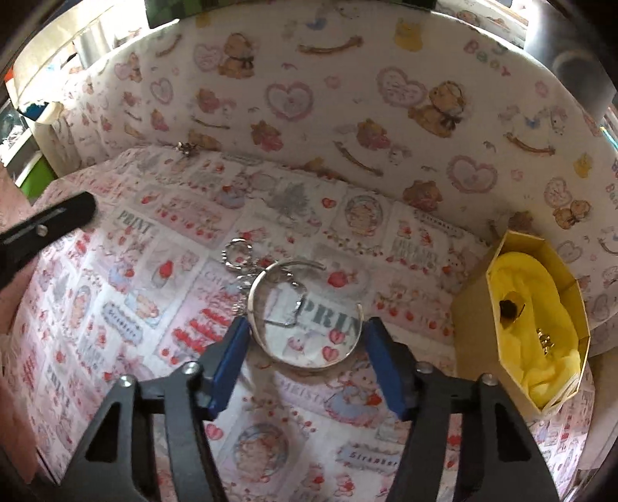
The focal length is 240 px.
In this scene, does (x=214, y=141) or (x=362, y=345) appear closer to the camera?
(x=362, y=345)

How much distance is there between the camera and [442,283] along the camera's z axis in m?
0.14

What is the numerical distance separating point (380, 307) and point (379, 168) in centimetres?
9.7

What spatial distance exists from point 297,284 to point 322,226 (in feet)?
0.15

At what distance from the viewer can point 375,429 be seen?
9.7cm

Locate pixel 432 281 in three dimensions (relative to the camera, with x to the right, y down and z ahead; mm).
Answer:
(82, 14, 140)

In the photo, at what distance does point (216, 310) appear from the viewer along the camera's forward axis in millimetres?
130

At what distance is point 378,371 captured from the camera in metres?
0.09

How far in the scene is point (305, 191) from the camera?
0.17 metres

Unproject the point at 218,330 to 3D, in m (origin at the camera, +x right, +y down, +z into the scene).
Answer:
(-0.051, 0.040, 0.124)

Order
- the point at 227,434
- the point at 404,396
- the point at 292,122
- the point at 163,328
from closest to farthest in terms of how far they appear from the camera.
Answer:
1. the point at 404,396
2. the point at 227,434
3. the point at 163,328
4. the point at 292,122

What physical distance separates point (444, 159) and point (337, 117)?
75 mm

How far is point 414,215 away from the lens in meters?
0.16

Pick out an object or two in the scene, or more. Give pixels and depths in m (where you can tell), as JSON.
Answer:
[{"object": "silver bangle", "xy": [305, 309]}, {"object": "printed cloth", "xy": [116, 270], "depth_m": 0.136}, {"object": "yellow octagonal box", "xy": [537, 328]}]

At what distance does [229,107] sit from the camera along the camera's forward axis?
0.494ft

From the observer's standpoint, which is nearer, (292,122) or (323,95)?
(323,95)

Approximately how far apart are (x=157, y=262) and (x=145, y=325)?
1.78 inches

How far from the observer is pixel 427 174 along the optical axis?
14.0 centimetres
